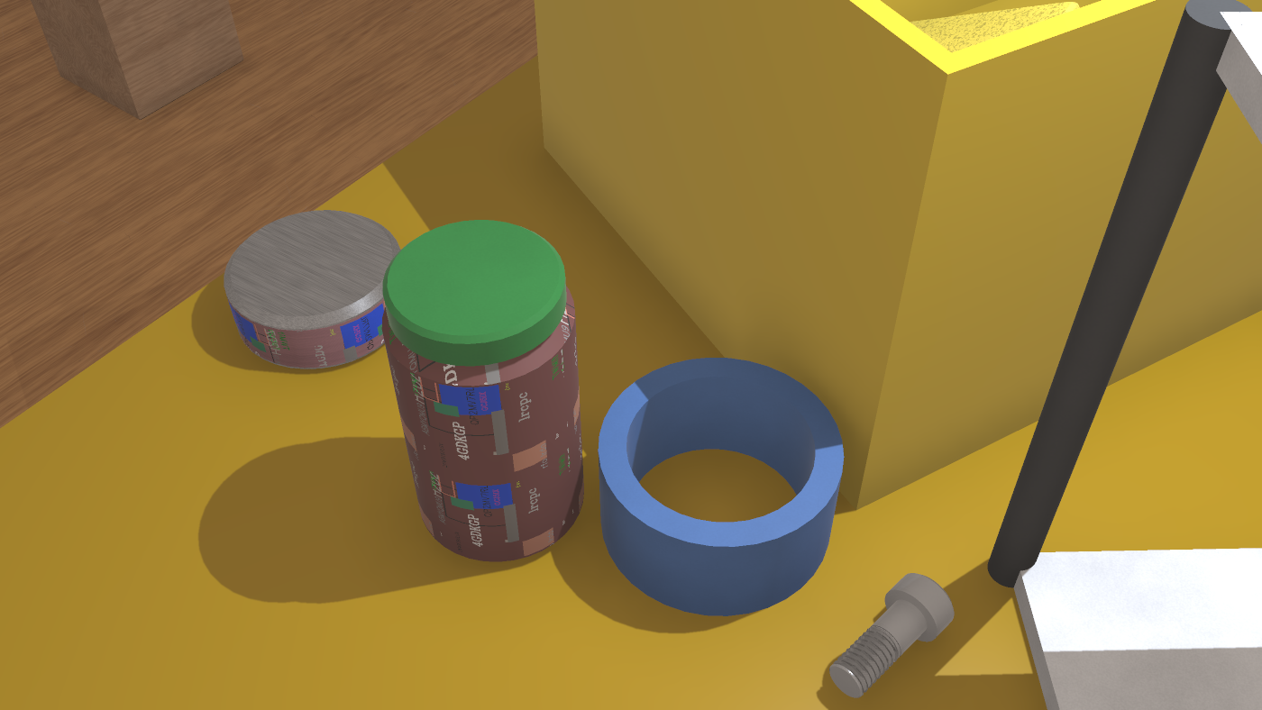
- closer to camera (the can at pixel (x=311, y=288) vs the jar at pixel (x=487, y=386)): jar
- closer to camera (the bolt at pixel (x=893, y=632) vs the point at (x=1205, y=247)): bolt at pixel (x=893, y=632)
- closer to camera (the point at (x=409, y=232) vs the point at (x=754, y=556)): point at (x=754, y=556)
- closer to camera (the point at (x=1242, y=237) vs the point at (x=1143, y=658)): point at (x=1143, y=658)
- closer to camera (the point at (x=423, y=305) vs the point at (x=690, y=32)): point at (x=423, y=305)
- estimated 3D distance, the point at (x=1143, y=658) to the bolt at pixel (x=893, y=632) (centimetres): 9.6
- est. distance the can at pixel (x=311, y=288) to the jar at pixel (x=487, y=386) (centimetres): 18.4
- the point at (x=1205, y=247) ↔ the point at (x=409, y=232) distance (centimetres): 39.1
